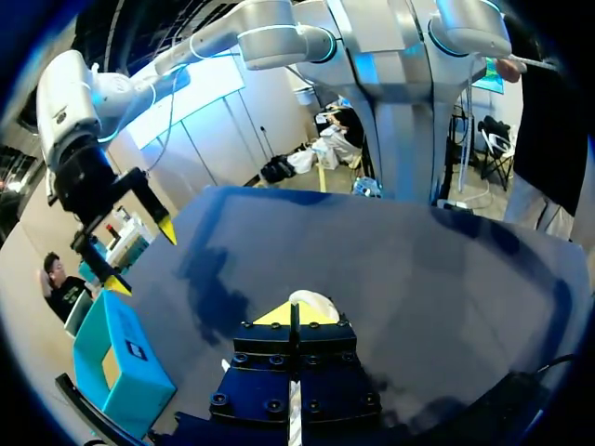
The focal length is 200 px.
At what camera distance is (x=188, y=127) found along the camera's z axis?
162.2 centimetres

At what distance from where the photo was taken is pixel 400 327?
0.251 m

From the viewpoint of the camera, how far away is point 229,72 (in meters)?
1.095

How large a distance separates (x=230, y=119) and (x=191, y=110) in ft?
2.597

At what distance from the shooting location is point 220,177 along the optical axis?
2113 millimetres

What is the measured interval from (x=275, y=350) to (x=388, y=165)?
2.634 ft

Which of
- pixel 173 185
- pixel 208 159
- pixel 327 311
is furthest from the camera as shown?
pixel 208 159

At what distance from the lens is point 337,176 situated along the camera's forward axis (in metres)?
2.123

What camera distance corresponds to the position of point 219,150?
1.989 meters

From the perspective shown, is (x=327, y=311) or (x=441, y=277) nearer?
(x=327, y=311)

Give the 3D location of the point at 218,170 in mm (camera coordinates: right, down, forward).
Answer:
(-889, -653, 2058)

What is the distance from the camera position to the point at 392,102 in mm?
484

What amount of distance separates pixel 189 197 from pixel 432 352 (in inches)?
88.66

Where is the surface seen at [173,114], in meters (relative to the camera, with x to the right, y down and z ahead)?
(-0.992, -0.915, 1.170)

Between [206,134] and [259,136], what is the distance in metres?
0.733

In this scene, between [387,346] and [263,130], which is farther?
[263,130]

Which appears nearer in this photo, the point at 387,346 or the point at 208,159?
the point at 387,346

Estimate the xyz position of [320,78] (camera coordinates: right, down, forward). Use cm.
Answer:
(7.8, -47.6, 49.2)

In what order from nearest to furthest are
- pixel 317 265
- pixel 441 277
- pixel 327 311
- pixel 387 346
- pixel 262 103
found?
1. pixel 327 311
2. pixel 387 346
3. pixel 441 277
4. pixel 317 265
5. pixel 262 103

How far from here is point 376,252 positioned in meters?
0.371

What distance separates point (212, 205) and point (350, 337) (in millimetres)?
791

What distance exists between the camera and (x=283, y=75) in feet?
7.174

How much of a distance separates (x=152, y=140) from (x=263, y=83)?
5.354ft
